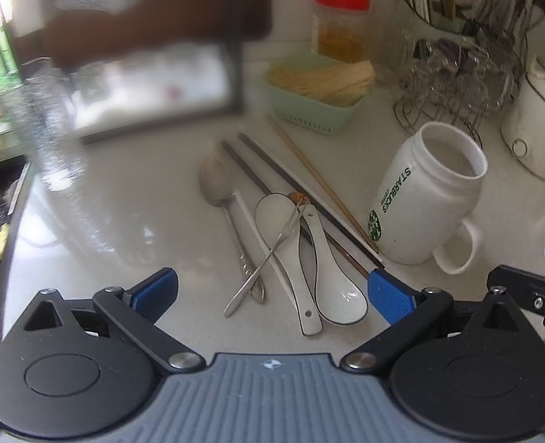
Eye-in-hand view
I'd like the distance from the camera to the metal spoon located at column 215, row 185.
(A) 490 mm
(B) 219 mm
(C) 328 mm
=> C
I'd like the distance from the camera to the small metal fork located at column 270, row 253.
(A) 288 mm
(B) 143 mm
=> A
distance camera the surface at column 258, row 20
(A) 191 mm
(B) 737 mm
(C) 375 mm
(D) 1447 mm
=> C
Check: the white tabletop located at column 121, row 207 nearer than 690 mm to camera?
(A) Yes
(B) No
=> A
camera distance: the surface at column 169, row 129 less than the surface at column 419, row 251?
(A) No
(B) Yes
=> A
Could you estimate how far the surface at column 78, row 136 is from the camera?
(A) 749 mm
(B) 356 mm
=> B
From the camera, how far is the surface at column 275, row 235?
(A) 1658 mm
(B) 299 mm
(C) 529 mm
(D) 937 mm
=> B
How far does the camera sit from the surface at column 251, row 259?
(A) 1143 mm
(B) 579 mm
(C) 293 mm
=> C
